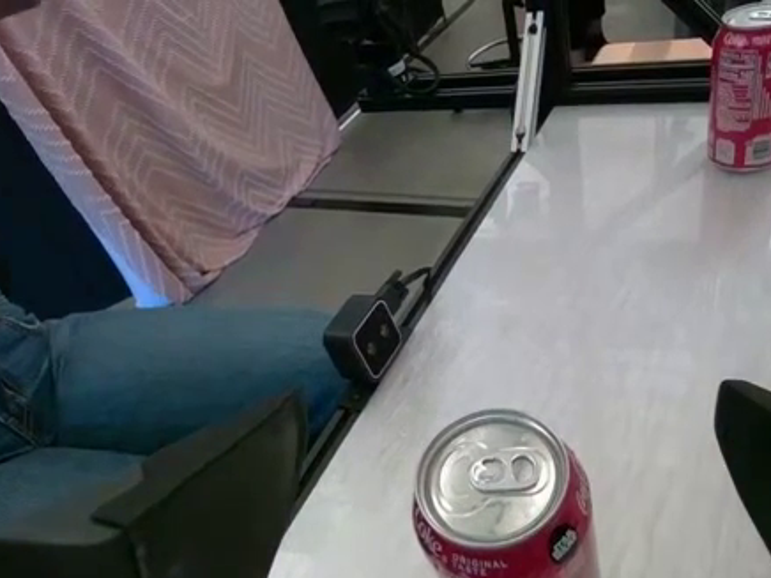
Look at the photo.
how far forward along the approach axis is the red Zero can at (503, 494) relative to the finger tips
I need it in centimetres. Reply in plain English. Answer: Depth-wise, along the approach, the red Zero can at (503, 494) lies in front of the fingers by 6.5cm.
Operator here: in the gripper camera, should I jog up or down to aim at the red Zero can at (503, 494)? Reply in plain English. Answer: For the jaws to point directly at the red Zero can at (503, 494), the camera frame direction is down.
